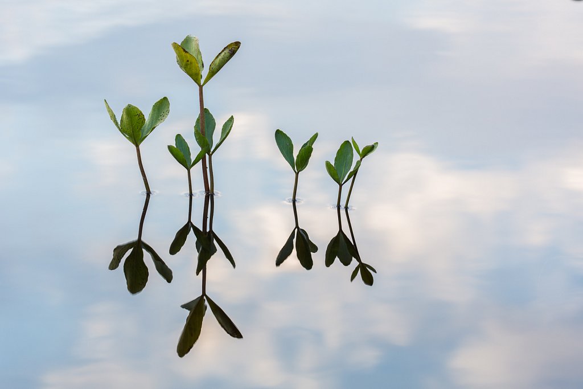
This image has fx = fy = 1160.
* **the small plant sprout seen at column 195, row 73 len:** 14.3 centimeters.
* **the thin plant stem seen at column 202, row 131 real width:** 0.3 centimeters.
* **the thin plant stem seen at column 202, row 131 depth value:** 110.9 centimeters.
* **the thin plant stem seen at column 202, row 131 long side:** 10.1 centimeters.
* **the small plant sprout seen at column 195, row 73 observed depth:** 108.1 centimeters.
